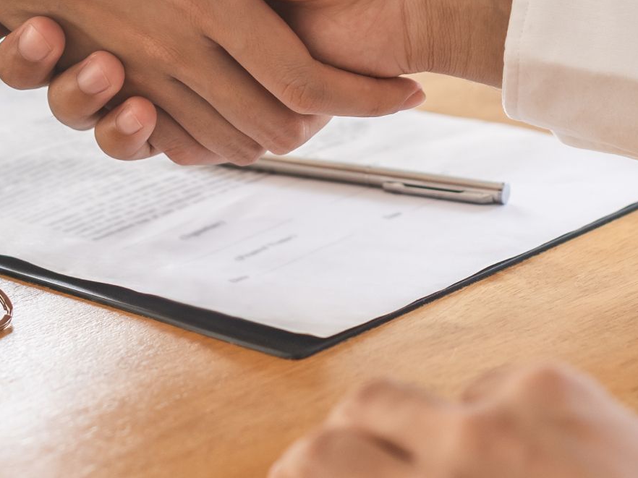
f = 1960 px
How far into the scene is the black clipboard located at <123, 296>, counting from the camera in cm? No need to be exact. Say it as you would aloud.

Sixty centimetres

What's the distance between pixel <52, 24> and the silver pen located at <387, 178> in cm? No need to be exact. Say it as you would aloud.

Fourteen centimetres

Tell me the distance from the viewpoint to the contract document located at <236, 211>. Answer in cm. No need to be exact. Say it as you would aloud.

Sixty-six centimetres

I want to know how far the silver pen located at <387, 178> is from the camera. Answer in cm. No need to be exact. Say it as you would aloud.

Sixty-seven centimetres

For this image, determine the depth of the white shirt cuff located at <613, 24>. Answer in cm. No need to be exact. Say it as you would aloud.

Sixty-three centimetres

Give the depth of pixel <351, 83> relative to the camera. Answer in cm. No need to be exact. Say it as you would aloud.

Seventy-one centimetres

